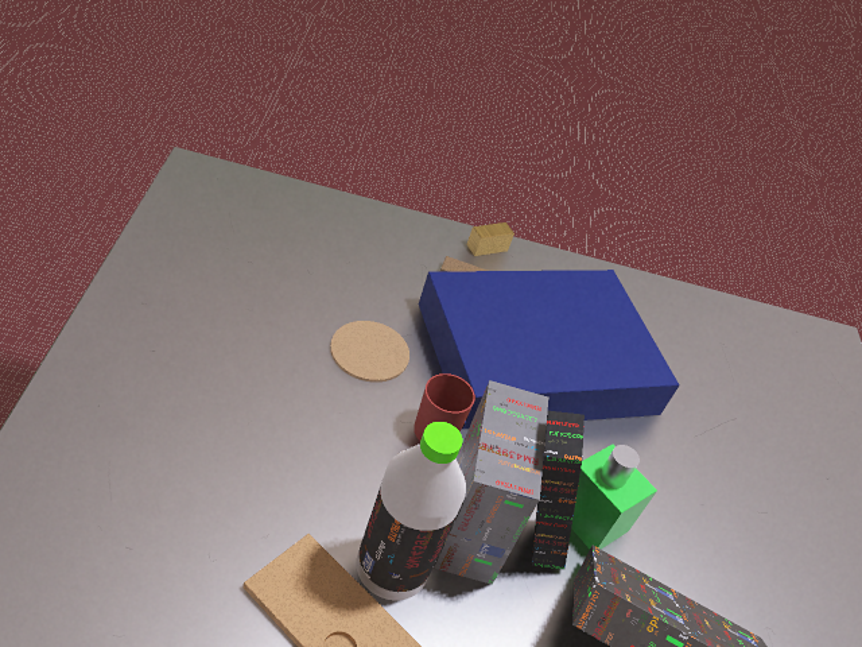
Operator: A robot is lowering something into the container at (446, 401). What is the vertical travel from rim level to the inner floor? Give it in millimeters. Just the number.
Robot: 57
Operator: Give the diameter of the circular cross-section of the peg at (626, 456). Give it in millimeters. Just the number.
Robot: 26
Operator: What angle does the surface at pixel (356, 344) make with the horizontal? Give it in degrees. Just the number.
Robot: 0
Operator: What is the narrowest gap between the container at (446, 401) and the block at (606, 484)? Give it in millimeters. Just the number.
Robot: 114
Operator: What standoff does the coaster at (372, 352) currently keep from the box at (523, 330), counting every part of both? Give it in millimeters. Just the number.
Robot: 31
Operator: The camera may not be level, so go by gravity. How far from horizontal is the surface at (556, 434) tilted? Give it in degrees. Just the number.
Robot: 14
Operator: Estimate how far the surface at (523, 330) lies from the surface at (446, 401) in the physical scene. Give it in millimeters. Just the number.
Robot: 126
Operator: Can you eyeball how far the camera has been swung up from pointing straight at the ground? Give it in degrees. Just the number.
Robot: 47
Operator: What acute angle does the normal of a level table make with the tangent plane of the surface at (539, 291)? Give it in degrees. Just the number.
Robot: 90
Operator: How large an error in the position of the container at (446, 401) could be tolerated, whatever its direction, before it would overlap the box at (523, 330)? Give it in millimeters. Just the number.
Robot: 5
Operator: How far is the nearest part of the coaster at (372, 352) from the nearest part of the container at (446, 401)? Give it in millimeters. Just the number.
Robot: 55
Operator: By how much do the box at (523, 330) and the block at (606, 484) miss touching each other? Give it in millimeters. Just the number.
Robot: 82
